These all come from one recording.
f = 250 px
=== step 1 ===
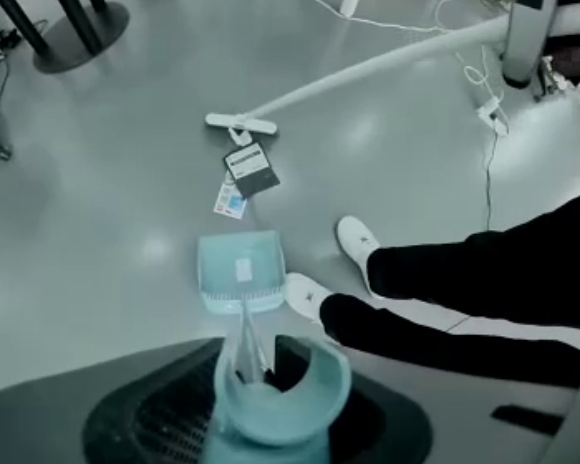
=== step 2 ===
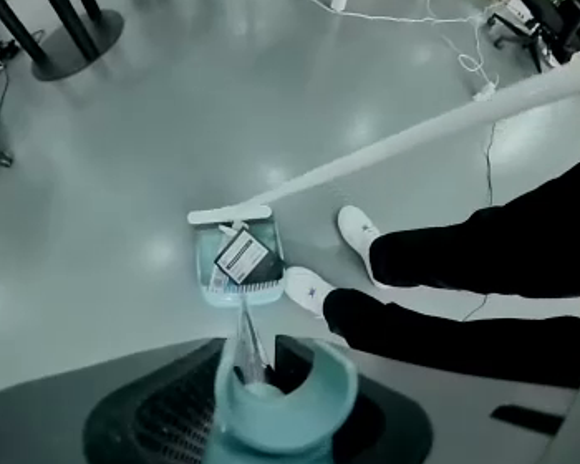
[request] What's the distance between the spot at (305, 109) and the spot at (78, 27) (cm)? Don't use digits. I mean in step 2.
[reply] one hundred eight centimetres
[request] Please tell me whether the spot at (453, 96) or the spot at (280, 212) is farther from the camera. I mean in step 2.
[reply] the spot at (453, 96)
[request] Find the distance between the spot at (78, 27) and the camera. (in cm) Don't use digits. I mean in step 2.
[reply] sixty-six centimetres
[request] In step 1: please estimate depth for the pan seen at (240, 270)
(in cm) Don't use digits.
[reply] seventy-six centimetres
